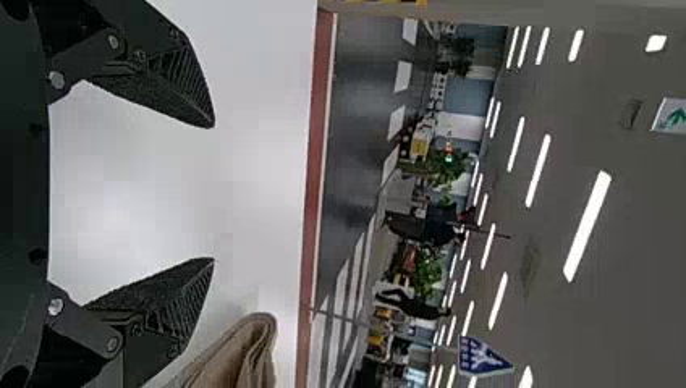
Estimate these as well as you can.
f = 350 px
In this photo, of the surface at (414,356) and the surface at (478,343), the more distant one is the surface at (414,356).
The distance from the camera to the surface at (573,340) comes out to 3.67 metres.
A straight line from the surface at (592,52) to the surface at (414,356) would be 7.64 metres long.
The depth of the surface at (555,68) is 6.21 metres.
